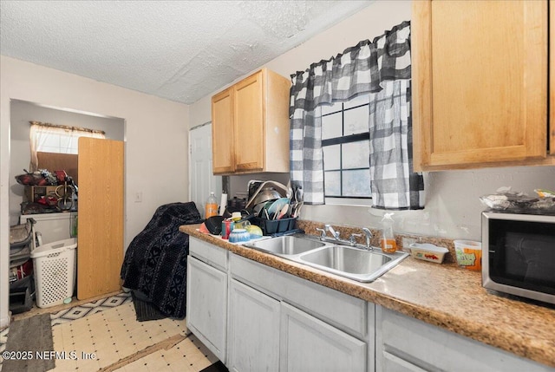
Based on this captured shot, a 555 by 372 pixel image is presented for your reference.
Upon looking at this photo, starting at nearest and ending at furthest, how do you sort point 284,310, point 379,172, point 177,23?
point 284,310
point 379,172
point 177,23

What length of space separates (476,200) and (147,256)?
2.65 meters

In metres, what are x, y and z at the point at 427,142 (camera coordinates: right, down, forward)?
(0.63, -0.18, 1.02)

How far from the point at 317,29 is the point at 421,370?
81.3 inches

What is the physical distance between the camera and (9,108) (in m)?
2.17

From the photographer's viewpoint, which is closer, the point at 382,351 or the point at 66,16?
the point at 382,351

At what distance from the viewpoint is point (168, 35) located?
72.9 inches

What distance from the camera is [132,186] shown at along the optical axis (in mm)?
2920

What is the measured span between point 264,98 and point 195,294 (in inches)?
62.4

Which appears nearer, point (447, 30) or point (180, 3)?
point (447, 30)

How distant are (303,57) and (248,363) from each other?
2.19 meters

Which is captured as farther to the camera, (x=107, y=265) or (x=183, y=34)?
(x=107, y=265)

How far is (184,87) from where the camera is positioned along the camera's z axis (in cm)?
281

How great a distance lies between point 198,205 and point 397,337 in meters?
2.82

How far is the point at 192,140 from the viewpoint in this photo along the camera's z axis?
333 cm

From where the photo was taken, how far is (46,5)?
5.09ft

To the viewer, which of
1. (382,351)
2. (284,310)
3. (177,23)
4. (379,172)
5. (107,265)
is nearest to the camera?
(382,351)

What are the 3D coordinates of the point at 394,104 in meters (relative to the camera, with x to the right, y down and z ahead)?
(0.66, -0.46, 1.37)

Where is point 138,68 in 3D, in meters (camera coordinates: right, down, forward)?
(-1.36, -1.15, 2.37)

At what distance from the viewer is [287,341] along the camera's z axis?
116 cm

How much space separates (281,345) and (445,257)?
0.92 meters

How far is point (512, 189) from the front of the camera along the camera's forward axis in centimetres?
111

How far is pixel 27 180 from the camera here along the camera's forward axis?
303cm
